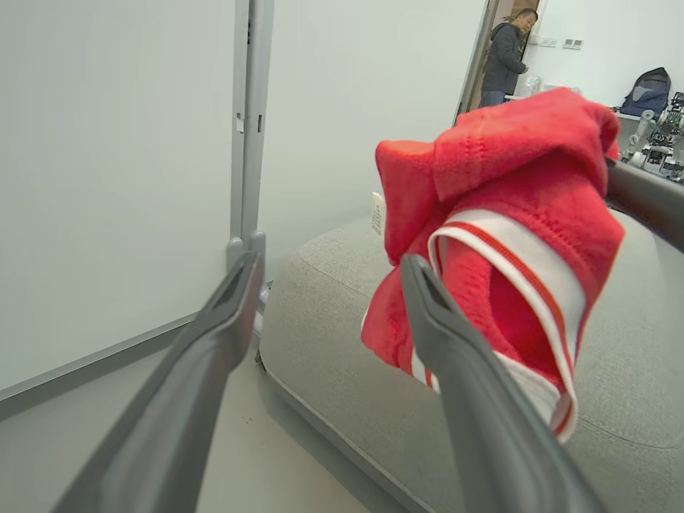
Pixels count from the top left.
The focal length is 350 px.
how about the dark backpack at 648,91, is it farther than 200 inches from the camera No.
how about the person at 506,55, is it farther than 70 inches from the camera Yes.
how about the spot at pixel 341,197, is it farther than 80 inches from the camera No.
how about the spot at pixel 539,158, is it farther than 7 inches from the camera No.
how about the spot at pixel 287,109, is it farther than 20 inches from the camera Yes.
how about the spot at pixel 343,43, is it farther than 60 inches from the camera No.
